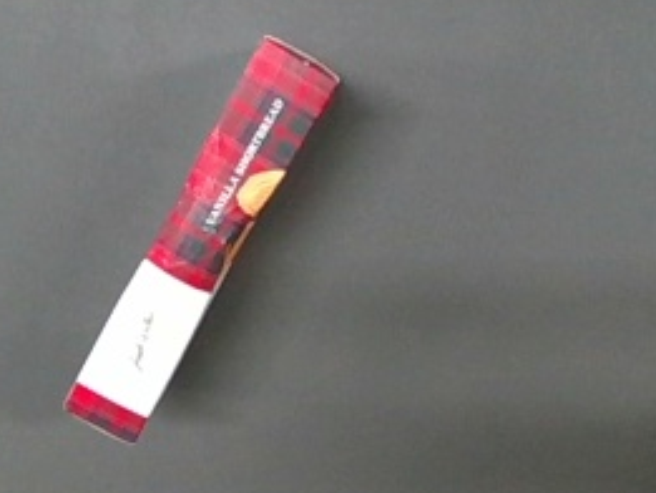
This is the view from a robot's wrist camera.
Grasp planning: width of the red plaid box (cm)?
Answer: Around 3.6 cm
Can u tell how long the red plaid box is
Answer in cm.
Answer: Around 21.6 cm
